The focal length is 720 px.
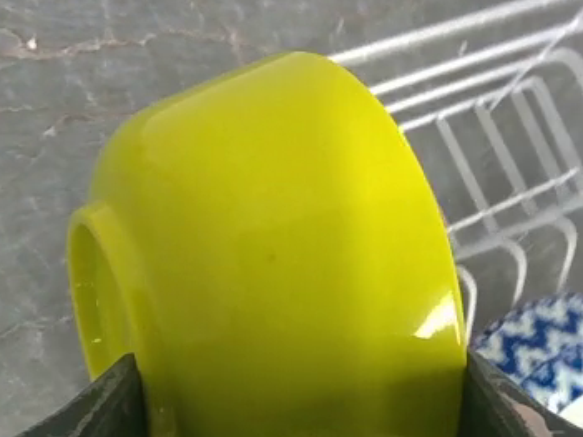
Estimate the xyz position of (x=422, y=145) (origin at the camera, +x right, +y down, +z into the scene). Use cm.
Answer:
(7.8, -4.2, 42.7)

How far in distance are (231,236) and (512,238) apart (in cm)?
34.5

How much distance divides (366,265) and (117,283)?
0.04m

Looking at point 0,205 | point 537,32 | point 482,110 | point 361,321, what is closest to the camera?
point 361,321

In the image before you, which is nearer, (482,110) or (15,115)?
(15,115)

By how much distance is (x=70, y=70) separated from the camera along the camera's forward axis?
36.2cm

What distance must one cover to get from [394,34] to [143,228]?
0.34 meters

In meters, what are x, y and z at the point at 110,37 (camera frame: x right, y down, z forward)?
(-0.091, -0.090, 0.374)

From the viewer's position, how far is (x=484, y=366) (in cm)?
13.0

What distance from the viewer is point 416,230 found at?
0.410 ft

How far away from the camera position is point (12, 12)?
35.9cm

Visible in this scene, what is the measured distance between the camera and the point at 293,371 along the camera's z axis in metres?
0.12

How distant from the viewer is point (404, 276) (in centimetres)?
12.3

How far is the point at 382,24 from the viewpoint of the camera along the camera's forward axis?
44.1 cm

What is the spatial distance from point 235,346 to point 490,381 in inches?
1.77

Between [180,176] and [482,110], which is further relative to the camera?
[482,110]

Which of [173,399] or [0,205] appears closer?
[173,399]

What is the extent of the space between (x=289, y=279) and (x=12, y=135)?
26.2 cm

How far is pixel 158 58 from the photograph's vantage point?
38.1 cm

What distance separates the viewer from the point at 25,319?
0.32 meters

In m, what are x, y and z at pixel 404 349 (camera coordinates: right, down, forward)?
(0.020, 0.023, 0.123)

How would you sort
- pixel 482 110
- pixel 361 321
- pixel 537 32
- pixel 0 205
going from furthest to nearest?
pixel 537 32, pixel 482 110, pixel 0 205, pixel 361 321

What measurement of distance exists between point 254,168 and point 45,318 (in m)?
0.23
